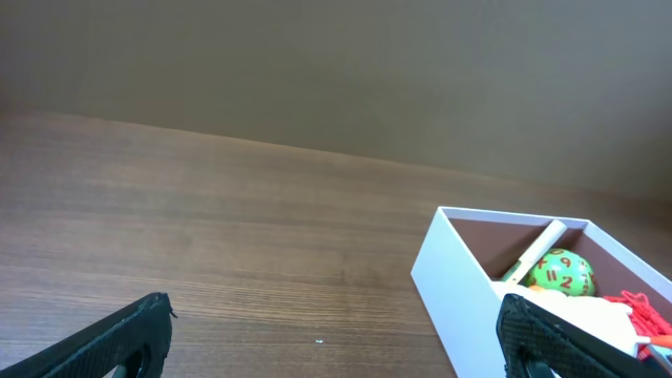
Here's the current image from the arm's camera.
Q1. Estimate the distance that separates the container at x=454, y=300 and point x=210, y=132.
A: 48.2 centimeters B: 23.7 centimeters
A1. A: 48.2 centimeters

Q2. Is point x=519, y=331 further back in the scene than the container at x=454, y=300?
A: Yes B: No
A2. B: No

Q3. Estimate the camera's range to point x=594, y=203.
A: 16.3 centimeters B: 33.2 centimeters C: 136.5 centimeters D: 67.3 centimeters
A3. D: 67.3 centimeters

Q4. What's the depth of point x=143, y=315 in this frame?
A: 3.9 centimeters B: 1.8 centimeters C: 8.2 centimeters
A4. C: 8.2 centimeters

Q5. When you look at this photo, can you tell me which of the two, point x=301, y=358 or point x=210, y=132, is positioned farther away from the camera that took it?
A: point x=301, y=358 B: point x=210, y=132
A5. B: point x=210, y=132

